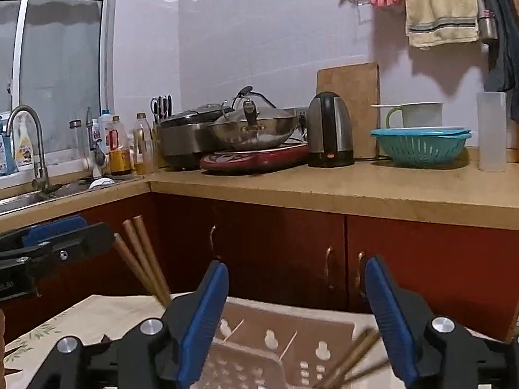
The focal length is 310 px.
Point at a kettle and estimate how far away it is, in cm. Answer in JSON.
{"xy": [330, 136], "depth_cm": 89.2}
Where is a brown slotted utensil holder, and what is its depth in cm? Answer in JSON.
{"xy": [266, 363], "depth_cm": 22.6}
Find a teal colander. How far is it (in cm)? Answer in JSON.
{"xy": [429, 145], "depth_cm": 74.4}
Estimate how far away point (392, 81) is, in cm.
101.3
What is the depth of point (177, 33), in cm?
161.1
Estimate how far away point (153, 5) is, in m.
1.432
